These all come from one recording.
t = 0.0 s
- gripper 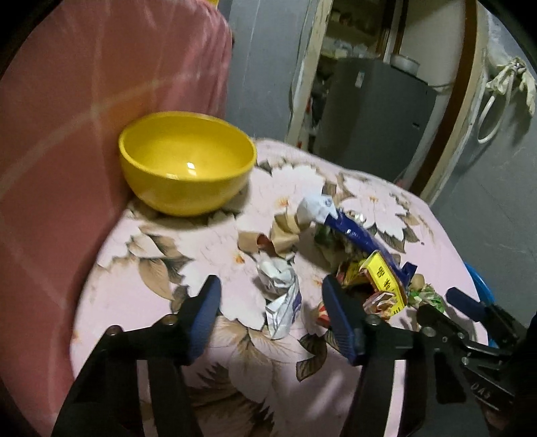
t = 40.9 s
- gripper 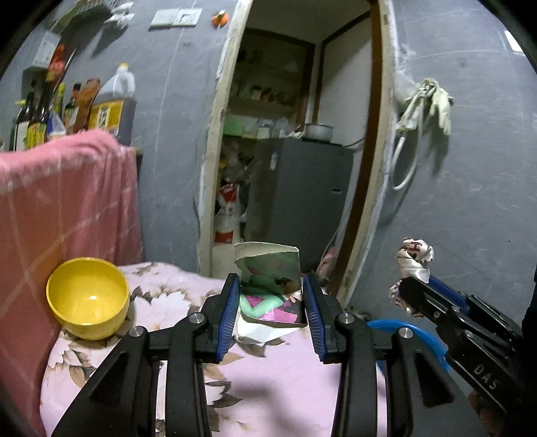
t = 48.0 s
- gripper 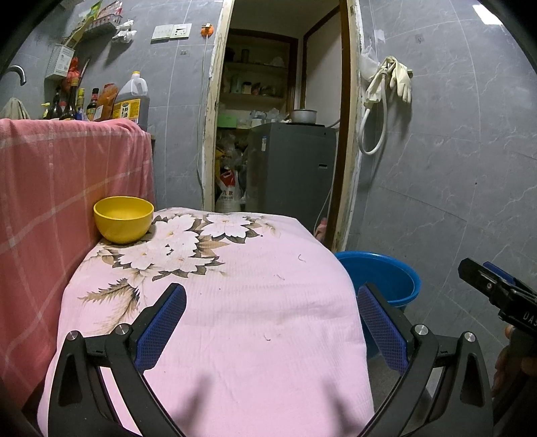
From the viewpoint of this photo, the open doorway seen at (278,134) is one hundred seventeen centimetres away.
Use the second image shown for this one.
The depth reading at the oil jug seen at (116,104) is thirty-four centimetres.
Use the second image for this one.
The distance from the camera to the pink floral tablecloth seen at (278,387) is nineteen centimetres.
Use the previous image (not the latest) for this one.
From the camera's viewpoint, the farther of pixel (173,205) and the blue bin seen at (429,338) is pixel (173,205).
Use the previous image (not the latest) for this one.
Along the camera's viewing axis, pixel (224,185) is one hundred fifty-eight centimetres out.
